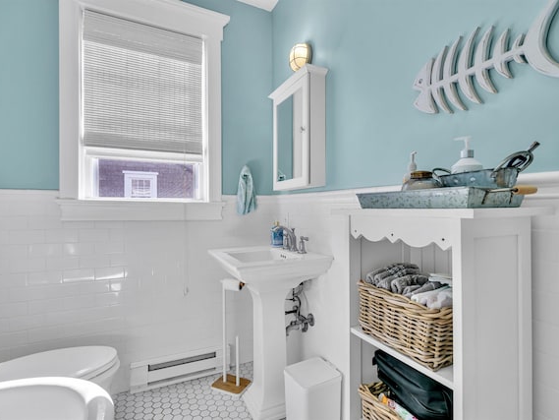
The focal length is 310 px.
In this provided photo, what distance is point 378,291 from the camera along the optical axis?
1093mm

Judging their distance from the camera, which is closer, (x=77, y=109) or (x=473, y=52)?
(x=473, y=52)

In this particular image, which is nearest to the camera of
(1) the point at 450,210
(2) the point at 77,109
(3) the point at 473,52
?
(1) the point at 450,210

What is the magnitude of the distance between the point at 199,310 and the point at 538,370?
6.32ft

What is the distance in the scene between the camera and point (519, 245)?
0.85 m

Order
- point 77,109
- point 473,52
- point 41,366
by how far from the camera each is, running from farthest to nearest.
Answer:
point 77,109
point 41,366
point 473,52

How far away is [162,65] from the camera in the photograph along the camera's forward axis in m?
2.18

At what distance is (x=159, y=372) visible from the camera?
2.11m

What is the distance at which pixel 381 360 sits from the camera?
3.86 ft

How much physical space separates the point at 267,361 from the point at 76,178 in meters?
1.58

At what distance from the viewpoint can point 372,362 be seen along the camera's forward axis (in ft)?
4.20

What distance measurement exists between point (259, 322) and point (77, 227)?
1.26 meters

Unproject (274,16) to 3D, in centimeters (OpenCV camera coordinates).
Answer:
(-4, -152, 246)

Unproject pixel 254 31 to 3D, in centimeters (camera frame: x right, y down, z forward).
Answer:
(-19, -138, 244)

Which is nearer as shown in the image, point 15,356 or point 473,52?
point 473,52

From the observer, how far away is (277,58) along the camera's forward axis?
2.41m

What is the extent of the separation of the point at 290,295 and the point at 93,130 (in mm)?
1675

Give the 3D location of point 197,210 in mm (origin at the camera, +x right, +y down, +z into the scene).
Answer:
(-571, 0, 2228)

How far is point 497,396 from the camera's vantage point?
0.83 metres

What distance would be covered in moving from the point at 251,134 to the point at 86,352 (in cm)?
172

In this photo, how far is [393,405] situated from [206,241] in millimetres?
1579

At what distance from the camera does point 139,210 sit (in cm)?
208

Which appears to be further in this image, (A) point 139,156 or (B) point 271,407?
(A) point 139,156
